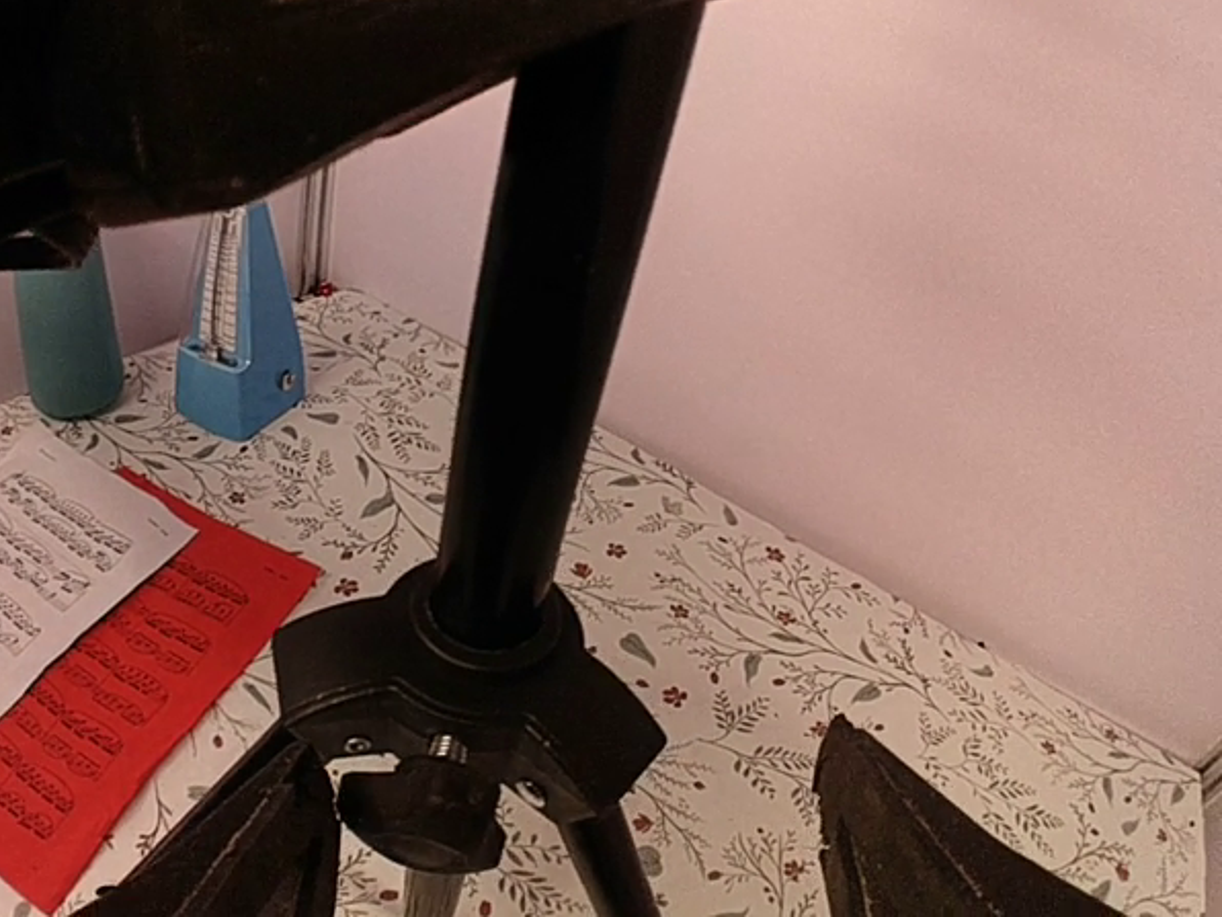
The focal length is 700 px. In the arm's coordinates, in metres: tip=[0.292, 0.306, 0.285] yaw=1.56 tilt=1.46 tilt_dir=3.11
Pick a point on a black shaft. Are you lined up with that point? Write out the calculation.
Black shaft: pixel (595, 105)
Going straight down, the gripper lands at: (564, 812)
Offset right in the picture ≈ -0.013 m, ignoring height (the point only appears right of the landing spot because of the viewpoint)
Offset up in the picture ≈ 0.023 m
Picture right, in the arm's axes = (cos(yaw), sin(yaw)) = (cos(1.56), sin(1.56)) = (0.011, 1.000)
Picture up, in the arm's axes = (-sin(yaw), cos(yaw)) = (-1.000, 0.011)
Move = offset right × picture right + offset up × picture up = -0.013 × (0.011, 1.000) + 0.023 × (-1.000, 0.011) = (-0.023, -0.013) m
New position = tip + move = (0.292, 0.306) + (-0.023, -0.013) = (0.269, 0.293) m
Length of the move = √((-0.023)² + (-0.013)²) = 0.026 m
Lined up (within 0.02 m)? 0.026 ≥ 0.02, so no
